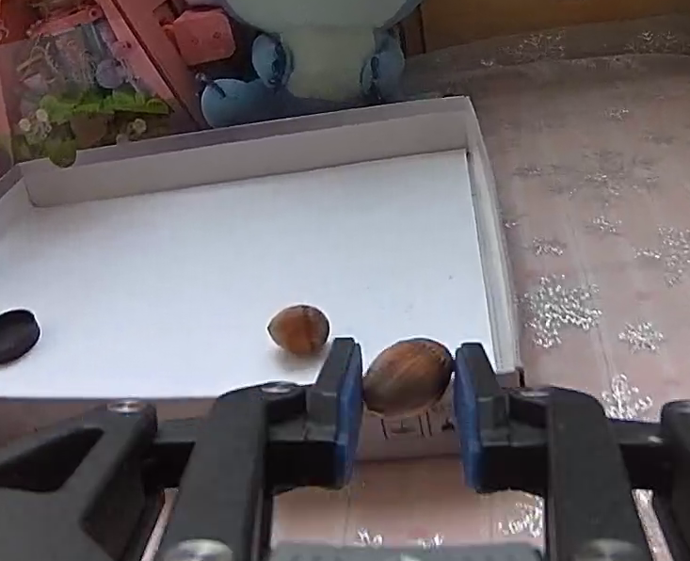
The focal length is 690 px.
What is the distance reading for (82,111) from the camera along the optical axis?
45.3cm

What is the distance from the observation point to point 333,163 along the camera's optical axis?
405 mm

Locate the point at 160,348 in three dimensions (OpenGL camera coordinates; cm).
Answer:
(-7.9, -3.0, -29.5)

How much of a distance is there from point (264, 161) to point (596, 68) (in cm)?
24.3

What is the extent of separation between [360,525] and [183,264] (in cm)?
18.7

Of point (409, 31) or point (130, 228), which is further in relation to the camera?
point (409, 31)

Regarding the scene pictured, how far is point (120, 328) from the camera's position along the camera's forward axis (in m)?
0.313

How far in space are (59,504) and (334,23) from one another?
37.5cm

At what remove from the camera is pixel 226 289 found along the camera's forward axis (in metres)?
0.324

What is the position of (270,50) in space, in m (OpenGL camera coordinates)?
(-0.047, 0.141, -0.415)

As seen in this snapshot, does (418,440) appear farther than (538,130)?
No

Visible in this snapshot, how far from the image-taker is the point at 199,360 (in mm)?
283

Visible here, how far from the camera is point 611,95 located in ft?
1.389

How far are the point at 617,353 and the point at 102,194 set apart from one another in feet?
1.076

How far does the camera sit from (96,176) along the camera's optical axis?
0.428m

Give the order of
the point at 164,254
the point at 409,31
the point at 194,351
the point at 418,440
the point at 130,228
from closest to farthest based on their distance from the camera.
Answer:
the point at 418,440 < the point at 194,351 < the point at 164,254 < the point at 130,228 < the point at 409,31

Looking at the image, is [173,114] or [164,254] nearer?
[164,254]

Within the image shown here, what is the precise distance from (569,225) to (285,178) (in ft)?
0.559

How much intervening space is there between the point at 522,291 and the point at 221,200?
0.191 m

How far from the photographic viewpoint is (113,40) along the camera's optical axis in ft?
1.429

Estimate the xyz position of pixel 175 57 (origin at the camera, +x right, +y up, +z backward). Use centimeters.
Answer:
(-11.6, 14.7, -44.6)

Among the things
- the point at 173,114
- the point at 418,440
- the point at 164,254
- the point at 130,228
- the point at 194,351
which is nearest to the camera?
the point at 418,440

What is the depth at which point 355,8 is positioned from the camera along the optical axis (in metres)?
0.391
